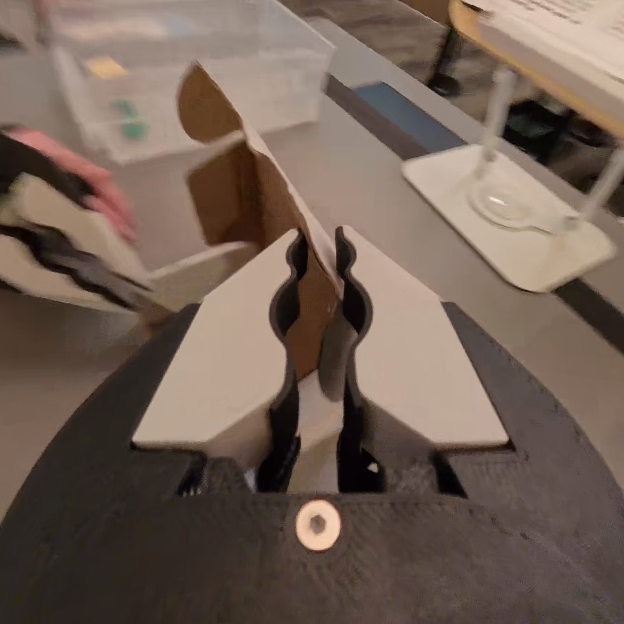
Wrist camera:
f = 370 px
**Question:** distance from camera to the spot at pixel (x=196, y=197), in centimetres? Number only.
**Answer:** 22.0

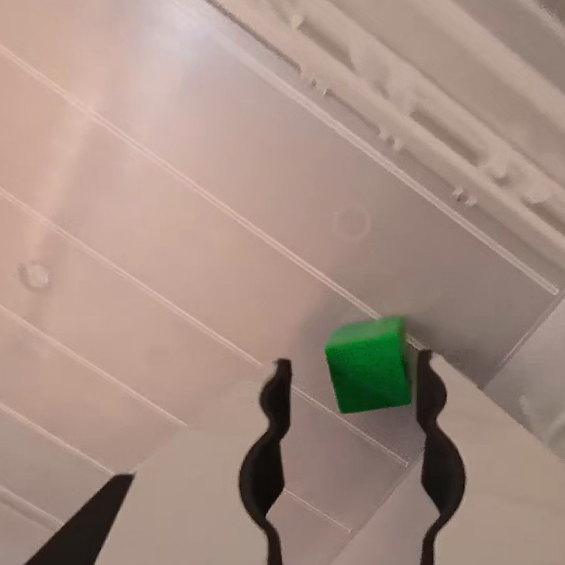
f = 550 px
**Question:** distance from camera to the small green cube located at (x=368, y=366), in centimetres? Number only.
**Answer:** 14.0

